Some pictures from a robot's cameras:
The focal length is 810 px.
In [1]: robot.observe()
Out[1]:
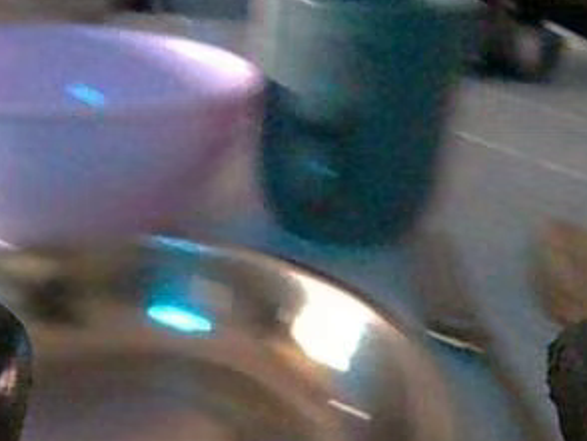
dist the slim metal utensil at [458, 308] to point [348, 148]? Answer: 6.6 centimeters
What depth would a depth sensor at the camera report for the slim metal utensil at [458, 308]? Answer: 27.5 centimeters
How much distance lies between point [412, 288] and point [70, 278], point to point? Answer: 12.2 centimeters
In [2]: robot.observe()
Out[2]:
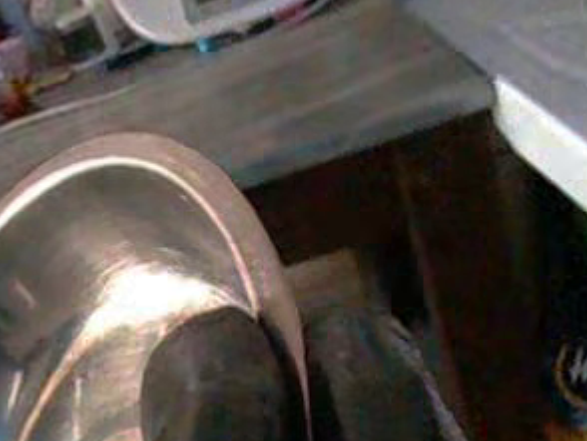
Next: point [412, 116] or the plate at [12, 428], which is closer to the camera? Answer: the plate at [12, 428]
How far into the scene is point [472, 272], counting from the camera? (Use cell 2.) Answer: 56.3 centimeters
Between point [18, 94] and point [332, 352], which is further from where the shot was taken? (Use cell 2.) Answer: point [18, 94]
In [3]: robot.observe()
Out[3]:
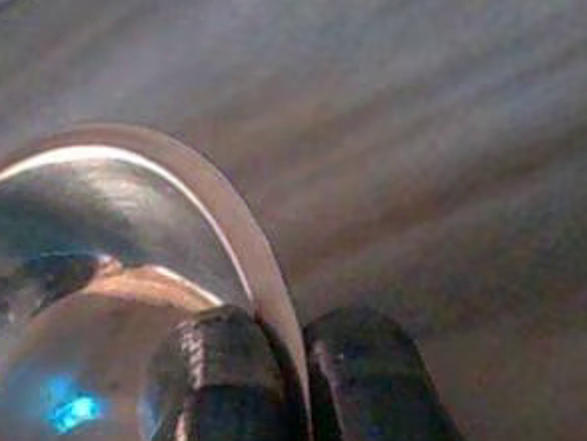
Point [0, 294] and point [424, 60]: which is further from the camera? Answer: point [0, 294]
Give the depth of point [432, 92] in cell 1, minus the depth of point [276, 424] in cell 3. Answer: 20.8 centimeters
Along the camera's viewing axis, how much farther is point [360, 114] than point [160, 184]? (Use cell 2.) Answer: 38.1 centimeters
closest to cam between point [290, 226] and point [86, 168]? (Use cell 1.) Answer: point [86, 168]
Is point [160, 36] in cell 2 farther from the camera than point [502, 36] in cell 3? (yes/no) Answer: yes
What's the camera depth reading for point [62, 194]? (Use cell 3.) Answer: 15.7 centimeters
